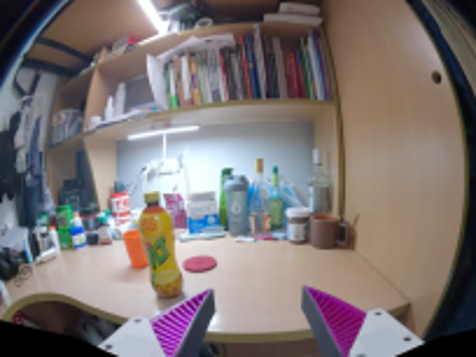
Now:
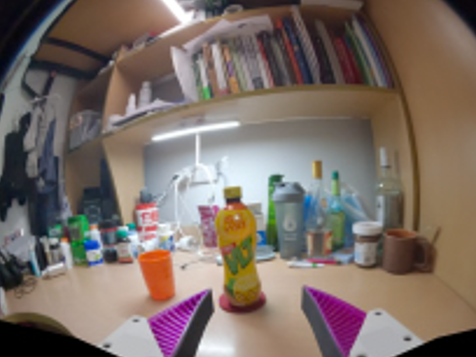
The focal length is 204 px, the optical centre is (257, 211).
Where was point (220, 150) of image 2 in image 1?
[182, 144]
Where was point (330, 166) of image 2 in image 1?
[271, 162]
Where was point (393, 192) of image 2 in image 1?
[323, 184]
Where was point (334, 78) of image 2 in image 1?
[279, 92]
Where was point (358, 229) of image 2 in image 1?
[290, 213]
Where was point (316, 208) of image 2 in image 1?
[258, 196]
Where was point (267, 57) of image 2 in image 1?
[225, 71]
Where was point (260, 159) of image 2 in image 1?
[215, 154]
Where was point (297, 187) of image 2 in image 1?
[243, 179]
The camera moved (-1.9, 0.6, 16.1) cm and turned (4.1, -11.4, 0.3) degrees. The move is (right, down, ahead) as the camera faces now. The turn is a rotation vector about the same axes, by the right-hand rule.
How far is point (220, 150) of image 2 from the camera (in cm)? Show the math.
In image 1: (182, 144)
Lens distortion: too large to triangulate
Estimated depth ≈ 83.2 cm
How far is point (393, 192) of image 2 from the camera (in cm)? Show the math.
In image 1: (323, 184)
Lens distortion: too large to triangulate
Estimated depth ≈ 48.1 cm
